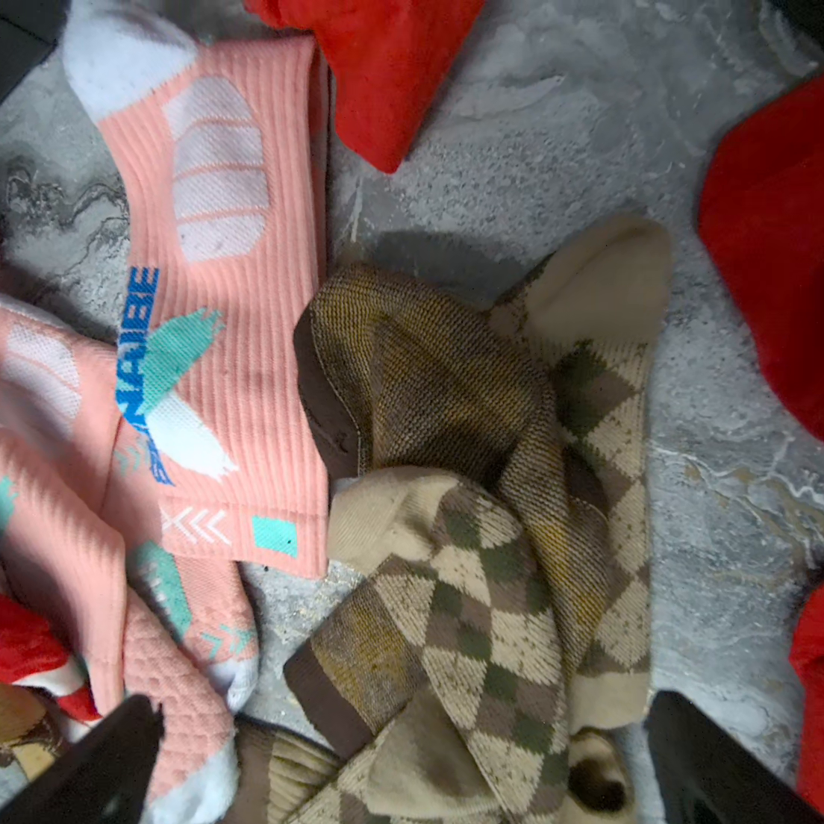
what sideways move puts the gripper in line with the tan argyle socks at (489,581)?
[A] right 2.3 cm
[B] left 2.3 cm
[A] right 2.3 cm
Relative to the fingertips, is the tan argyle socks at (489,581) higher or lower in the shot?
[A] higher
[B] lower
[A] higher
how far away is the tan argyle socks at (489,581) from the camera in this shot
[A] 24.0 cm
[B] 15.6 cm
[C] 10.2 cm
[B] 15.6 cm
